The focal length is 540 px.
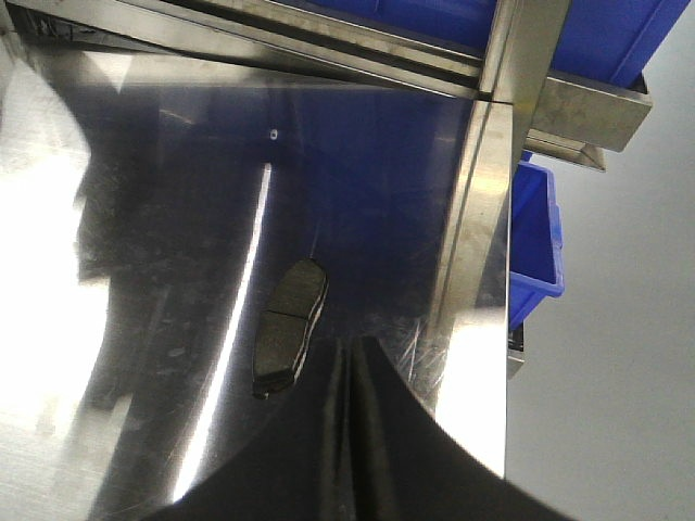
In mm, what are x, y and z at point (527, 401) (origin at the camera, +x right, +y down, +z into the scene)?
(395, 347, 1190)

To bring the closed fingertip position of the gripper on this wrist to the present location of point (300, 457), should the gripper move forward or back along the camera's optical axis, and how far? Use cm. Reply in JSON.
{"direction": "back", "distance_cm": 4.9}

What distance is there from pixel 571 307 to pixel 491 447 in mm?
1138

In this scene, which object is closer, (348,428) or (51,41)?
(348,428)

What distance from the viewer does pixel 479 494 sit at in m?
0.063

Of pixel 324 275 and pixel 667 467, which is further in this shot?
pixel 667 467

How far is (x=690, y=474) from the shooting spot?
1.093 m

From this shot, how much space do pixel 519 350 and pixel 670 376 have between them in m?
0.455

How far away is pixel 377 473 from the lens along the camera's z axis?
69 mm

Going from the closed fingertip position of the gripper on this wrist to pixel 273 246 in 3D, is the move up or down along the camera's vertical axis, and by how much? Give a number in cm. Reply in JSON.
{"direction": "up", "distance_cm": 2.7}

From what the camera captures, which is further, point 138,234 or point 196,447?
point 138,234

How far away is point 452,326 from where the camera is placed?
378 millimetres

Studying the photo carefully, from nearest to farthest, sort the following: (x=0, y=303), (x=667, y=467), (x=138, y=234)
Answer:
(x=0, y=303) < (x=138, y=234) < (x=667, y=467)

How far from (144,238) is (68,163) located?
0.127m

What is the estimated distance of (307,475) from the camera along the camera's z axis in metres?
0.067

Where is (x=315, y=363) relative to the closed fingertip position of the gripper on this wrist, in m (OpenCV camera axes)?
(-0.006, -0.008, -0.019)

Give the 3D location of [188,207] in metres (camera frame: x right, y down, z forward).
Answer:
(-0.133, -0.030, 0.450)

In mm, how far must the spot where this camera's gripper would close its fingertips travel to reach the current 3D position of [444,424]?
232

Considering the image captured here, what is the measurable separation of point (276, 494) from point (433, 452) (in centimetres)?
2.3

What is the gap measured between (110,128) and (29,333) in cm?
23.9

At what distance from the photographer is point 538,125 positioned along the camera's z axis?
2.137 ft

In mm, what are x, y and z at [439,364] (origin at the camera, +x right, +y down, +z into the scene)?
(61, 80, 357)

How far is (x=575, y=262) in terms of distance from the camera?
144.6 cm

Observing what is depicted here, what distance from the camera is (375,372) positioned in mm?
98

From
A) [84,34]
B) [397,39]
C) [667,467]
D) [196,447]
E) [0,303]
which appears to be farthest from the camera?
[667,467]

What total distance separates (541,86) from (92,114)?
1.499ft

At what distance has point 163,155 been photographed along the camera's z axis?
0.500 meters
